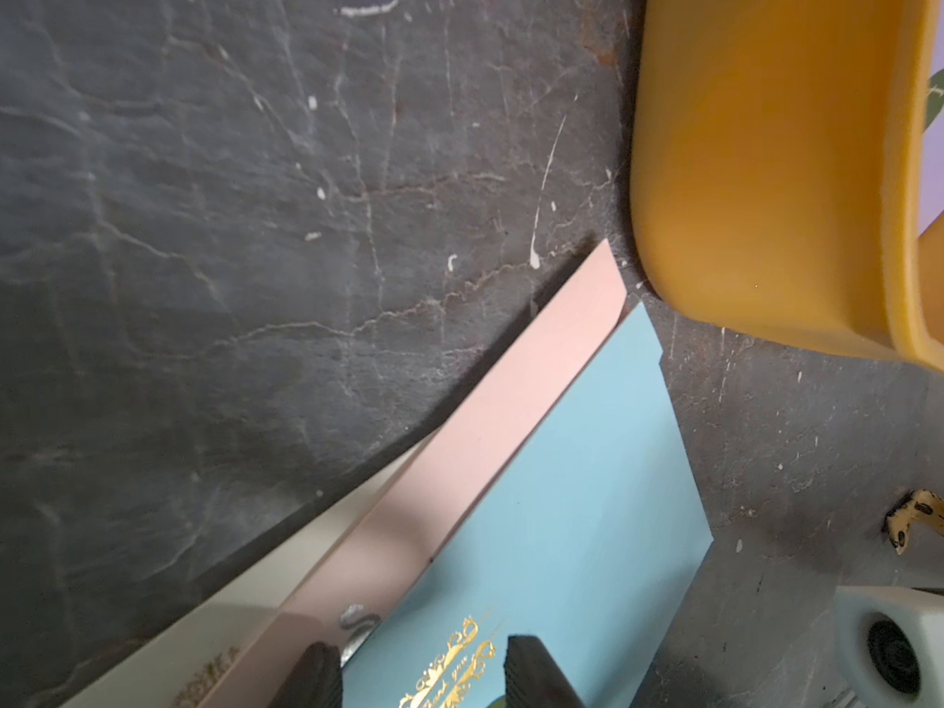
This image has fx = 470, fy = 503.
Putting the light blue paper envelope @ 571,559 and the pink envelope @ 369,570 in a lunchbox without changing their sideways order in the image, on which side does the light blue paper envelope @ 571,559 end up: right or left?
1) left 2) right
2)
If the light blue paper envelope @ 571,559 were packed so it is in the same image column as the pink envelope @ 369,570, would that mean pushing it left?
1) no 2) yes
2)
